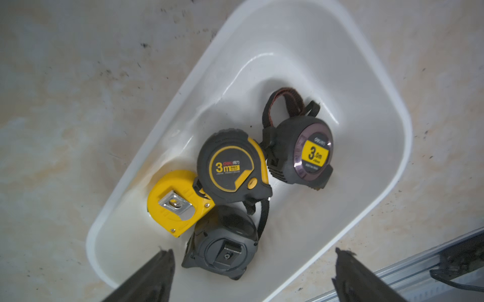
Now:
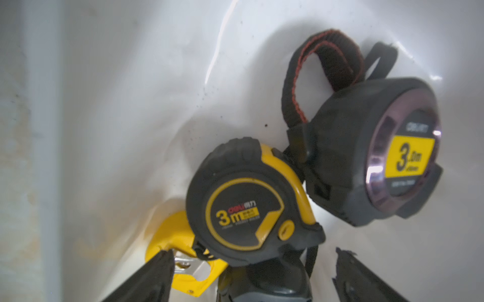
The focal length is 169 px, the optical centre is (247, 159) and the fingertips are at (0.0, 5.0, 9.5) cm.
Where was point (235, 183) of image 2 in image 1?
[231, 148]
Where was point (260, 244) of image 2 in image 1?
[235, 189]
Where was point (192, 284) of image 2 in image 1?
[176, 223]
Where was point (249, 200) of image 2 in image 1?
[236, 160]
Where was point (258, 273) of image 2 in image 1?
[227, 220]
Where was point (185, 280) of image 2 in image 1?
[172, 219]
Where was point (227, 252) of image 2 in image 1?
[215, 191]
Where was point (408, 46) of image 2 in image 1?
[328, 106]
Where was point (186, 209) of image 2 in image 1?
[198, 158]
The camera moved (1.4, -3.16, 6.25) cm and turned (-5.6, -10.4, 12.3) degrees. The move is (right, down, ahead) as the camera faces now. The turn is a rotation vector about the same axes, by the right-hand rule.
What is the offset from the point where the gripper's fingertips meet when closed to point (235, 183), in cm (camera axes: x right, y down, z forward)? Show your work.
Same point in image 1: (231, 148)
Lens distortion: small
Without the rotation = (231, 148) rotated by (5.6, 10.4, -12.3) degrees = (258, 132)
Shift in y = 132 - 183 = -51 px
Pixels from centre = 132 - 159 = -27 px
Depth = (focal length · move down - pixels from centre · move ahead) / shift = (169 · (-3.16) - (-27) · 6.25) / (-51) = (-534.04 - (-168.75)) / (-51) = -365.29 / (-51) = 7.2 cm
Right of the camera = (x - centre x) · depth / focal length = (235 - 247) · 7.2 / 169 = -0.5 cm
Down from the camera = (y - centre y) · depth / focal length = (183 - 159) · 7.2 / 169 = 1.0 cm
From the fingertips = (right, down, depth) - fingertips = (-0.5, 1.0, 7.2) - (0.0, 5.0, 9.5) = (-0.5, -4.0, -2.3) cm
Between the fingers? no
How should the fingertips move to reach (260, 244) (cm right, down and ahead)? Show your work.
Same point in image 1: (235, 189)
Lens distortion: small
Without the rotation = (235, 189) rotated by (5.6, 10.4, -12.3) degrees = (270, 171)
Shift in y = 171 - 244 = -73 px
Pixels from centre = 171 - 159 = 12 px
Depth = (focal length · move down - pixels from centre · move ahead) / shift = (169 · (-3.16) - 12 · 6.25) / (-73) = (-534.04 - 75) / (-73) = -609.04 / (-73) = 8.3 cm
Right of the camera ≈ 0.6 cm
Down from the camera ≈ 3.9 cm
From the fingertips = (right, down, depth) - fingertips = (0.6, 3.9, 8.3) - (0.0, 5.0, 9.5) = (0.6, -1.1, -1.2) cm
Between the fingers? maybe
